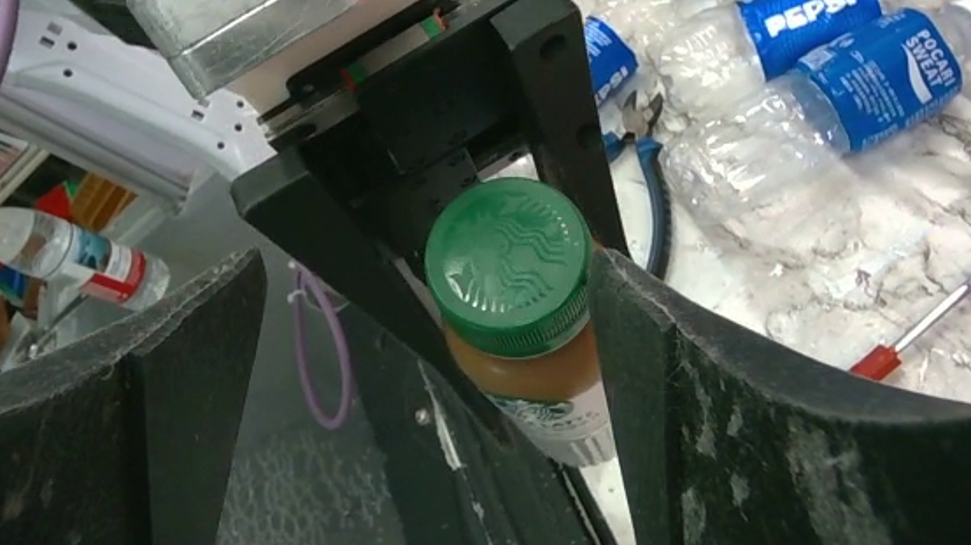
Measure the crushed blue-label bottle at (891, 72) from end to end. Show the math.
True span ≈ 6.8 cm
Edges: (832, 103), (946, 45)
Span in pixels = sqrt((946 - 832)^2 + (103 - 45)^2) = 128 px
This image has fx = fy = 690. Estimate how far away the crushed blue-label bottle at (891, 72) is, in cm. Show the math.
Distance from the camera = focal length * true span / span in pixels = 690 * 6.8 / 128 = 36.7 cm
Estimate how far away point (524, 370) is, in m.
0.17
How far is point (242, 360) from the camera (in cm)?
13.3
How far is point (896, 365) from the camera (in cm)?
35.8
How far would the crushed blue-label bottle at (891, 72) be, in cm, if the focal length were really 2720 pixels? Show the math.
Distance from the camera = focal length * true span / span in pixels = 2720 * 6.8 / 128 = 144.5 cm
